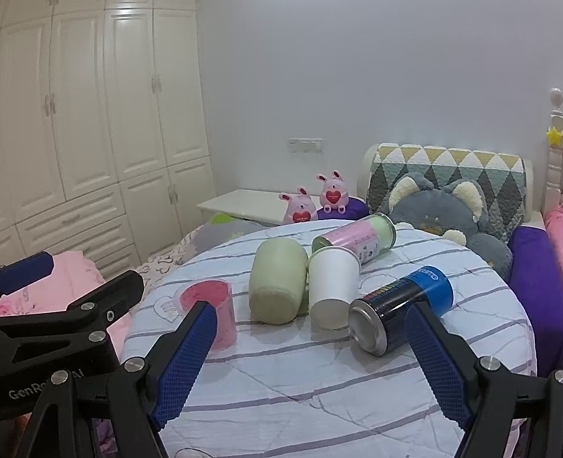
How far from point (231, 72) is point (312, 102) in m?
0.71

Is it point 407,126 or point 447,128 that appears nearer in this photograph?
point 447,128

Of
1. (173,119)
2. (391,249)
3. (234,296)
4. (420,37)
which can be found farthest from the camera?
(173,119)

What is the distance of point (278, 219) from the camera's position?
141.3 cm

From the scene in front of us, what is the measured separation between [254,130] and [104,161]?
1.04 meters

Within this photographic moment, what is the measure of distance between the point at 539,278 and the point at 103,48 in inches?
96.46

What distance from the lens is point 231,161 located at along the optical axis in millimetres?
2091

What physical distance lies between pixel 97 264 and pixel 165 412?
2.04 meters

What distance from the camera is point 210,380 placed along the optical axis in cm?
27.2

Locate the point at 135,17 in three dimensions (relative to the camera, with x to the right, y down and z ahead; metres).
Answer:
(-1.093, -1.495, 1.469)

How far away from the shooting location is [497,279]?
34.9 cm

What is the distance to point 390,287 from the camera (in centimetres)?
28.6

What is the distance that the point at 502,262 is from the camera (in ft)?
2.20

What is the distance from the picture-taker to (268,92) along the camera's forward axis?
5.401ft

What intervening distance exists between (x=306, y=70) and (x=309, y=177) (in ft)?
2.05

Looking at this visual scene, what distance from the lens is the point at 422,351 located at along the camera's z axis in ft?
0.30

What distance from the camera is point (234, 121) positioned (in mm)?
1929

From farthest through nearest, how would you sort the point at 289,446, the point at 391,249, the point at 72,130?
the point at 72,130 → the point at 391,249 → the point at 289,446

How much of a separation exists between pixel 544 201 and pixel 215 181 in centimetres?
219.9

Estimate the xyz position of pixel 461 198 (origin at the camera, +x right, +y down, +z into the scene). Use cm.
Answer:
(62.8, -11.0, 87.2)

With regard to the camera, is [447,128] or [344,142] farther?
[344,142]

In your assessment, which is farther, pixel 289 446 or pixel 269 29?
pixel 269 29

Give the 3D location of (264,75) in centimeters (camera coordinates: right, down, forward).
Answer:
(-12.6, -94.5, 161.8)
